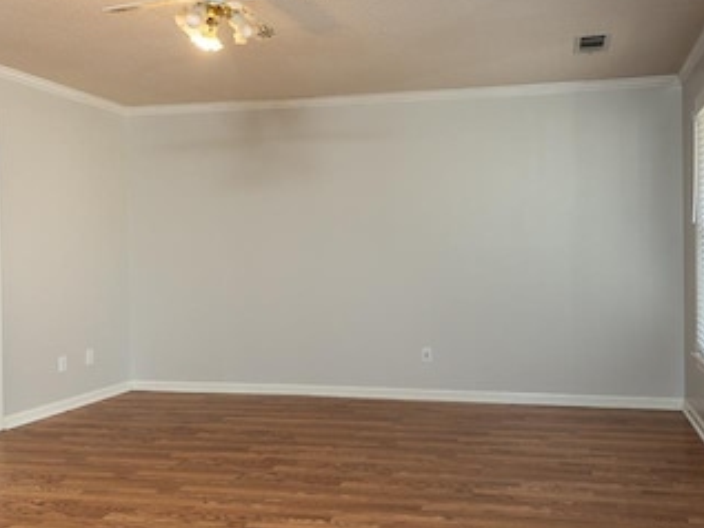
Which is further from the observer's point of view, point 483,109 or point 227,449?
point 483,109

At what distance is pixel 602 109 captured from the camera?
535cm

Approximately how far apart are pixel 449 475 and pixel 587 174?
110 inches

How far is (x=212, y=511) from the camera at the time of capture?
329cm

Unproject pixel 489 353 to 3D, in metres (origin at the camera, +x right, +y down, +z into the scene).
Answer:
(1.13, 0.74, 5.60)

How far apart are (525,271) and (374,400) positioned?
162cm

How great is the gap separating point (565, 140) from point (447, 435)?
249 cm

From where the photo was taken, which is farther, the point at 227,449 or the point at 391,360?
the point at 391,360

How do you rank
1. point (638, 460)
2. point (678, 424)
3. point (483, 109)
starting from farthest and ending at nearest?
point (483, 109) → point (678, 424) → point (638, 460)

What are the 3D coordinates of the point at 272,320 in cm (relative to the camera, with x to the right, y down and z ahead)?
(-67, 50, 613)

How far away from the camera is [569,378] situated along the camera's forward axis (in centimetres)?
542

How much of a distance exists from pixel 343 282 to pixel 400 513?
9.76 feet

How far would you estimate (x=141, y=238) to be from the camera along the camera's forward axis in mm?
6470

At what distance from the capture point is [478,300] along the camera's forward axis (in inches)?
221

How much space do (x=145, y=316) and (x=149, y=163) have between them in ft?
4.48

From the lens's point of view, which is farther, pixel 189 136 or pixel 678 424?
pixel 189 136

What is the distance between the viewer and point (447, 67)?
4.96 m

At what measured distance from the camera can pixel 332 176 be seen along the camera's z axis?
19.6ft

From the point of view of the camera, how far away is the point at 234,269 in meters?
6.25

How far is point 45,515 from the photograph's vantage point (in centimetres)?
329

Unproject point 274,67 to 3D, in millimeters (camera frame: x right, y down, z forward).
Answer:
(-523, -1356, 5020)

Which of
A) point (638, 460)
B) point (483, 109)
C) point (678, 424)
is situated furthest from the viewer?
point (483, 109)

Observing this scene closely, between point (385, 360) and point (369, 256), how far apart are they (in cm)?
88
